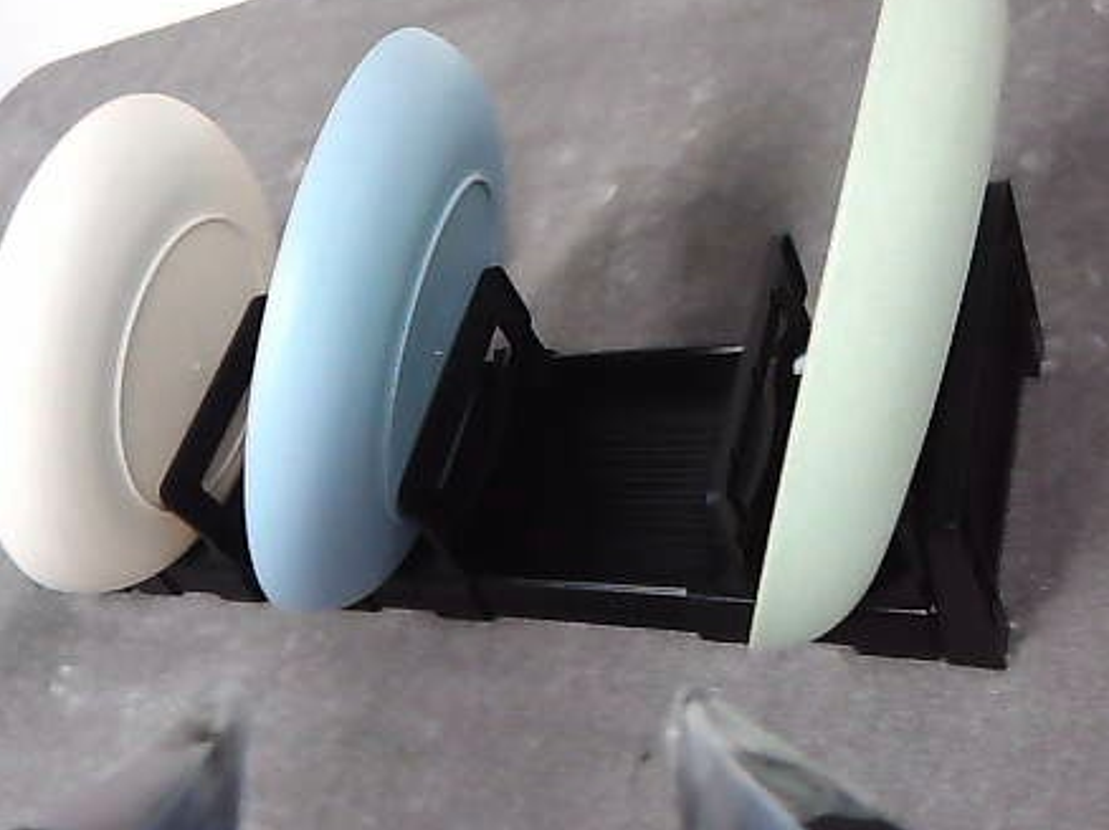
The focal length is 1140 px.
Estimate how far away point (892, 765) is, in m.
0.336
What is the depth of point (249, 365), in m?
0.475
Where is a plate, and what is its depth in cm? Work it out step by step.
Position in the image: (135, 249)
Endpoints: (43, 582), (177, 102)
Span in pixels = sqrt((177 - 43)^2 + (582 - 102)^2) = 498 px
True span: about 19.4 cm
Depth = focal length * true span / span in pixels = 1140 * 19.4 / 498 = 44.4 cm
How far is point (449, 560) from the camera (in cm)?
41.3
